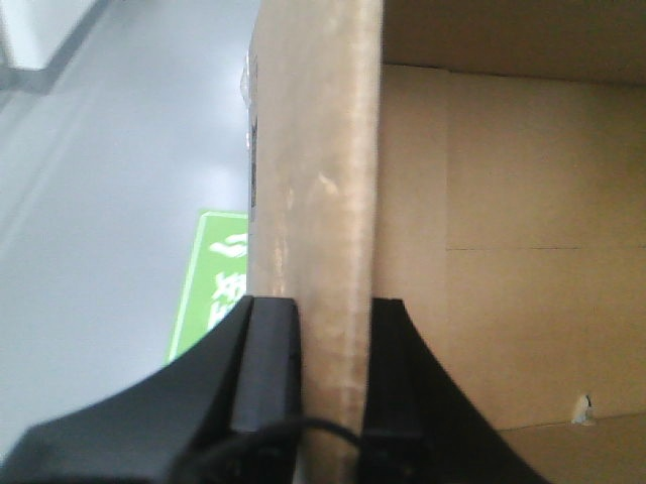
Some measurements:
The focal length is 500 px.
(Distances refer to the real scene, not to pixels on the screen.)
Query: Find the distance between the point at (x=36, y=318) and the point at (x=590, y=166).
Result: about 1329 millimeters
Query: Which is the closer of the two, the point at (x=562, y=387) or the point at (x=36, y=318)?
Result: the point at (x=562, y=387)
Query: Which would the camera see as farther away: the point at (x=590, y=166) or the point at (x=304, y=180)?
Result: the point at (x=590, y=166)
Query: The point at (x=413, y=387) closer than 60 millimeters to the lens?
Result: no
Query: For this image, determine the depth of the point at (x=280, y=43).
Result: about 155 millimeters
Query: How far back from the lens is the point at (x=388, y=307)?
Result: about 107 millimeters
